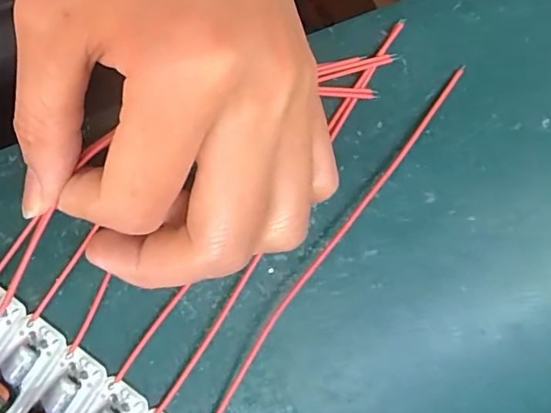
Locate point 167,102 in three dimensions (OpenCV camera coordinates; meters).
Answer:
(-0.022, -0.021, 0.101)

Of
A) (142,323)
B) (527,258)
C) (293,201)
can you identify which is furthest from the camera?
(527,258)

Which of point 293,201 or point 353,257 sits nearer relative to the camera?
point 293,201

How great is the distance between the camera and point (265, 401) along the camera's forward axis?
164 mm

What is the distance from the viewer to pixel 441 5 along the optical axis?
6.89 inches

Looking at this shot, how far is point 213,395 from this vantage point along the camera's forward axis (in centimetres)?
16.2

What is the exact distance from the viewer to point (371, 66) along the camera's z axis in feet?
0.558

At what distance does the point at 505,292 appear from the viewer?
0.179 metres

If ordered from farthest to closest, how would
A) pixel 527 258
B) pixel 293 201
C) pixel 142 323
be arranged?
1. pixel 527 258
2. pixel 142 323
3. pixel 293 201

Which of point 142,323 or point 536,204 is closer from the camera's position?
point 142,323

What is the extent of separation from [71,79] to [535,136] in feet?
0.488

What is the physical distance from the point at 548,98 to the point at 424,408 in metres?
0.106

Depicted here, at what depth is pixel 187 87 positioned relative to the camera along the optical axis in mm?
99

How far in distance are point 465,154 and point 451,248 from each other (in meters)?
0.031

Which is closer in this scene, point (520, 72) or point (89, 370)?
point (89, 370)

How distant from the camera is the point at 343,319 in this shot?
168mm

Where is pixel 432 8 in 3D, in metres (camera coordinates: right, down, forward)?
(0.052, -0.068, 0.175)

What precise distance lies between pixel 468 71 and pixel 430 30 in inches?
0.72

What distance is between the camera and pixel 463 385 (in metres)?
0.176

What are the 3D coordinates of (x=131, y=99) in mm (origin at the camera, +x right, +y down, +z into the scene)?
(-31, -23, 105)

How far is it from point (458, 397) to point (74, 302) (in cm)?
11.9

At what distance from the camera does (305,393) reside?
6.53 inches

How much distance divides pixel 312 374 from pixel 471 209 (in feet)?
0.233
